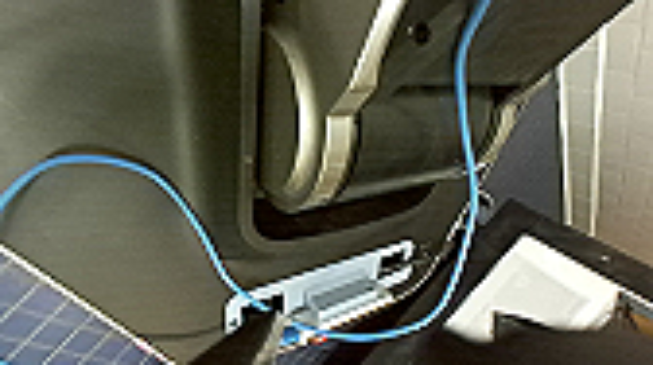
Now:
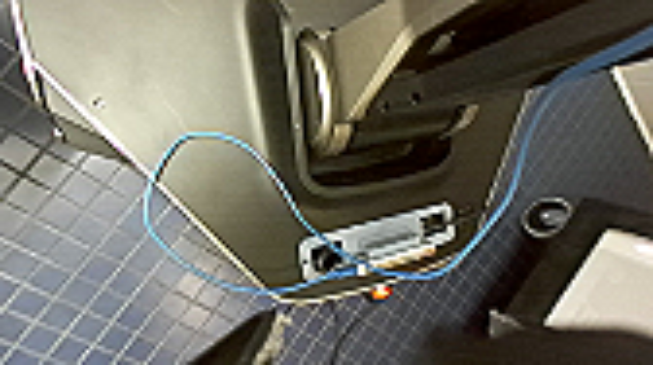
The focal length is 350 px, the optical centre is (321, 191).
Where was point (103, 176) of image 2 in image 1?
out of view
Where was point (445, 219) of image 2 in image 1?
[404, 258]
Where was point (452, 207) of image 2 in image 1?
[414, 244]
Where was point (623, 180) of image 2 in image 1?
[536, 176]
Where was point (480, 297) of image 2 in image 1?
hidden
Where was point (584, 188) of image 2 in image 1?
[505, 181]
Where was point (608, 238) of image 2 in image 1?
[522, 244]
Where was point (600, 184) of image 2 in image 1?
[518, 178]
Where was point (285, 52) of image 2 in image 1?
[242, 46]
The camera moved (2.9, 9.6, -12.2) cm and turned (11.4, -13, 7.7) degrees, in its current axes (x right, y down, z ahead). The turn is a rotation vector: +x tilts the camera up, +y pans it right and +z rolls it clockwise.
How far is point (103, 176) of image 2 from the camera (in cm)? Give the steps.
Match in image 1: out of view, so can't triangulate
Depth by eye ≈ 59.9 cm
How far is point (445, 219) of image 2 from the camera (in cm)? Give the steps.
Match in image 1: (404, 258)
Lens distortion: small
Without the rotation = (404, 258) rotated by (-11.4, 13, -7.7) degrees = (518, 324)
Disparity in y = 324 - 219 = 105 px
Pixels from centre = 324 - 191 = 133 px
Depth = (focal length * move down - pixels from centre * move ahead) / disparity = (350 * 9.6 - 133 * (-12.2)) / 105 = (3360 - (-1622.6)) / 105 = 4982.6 / 105 = 47.5 cm
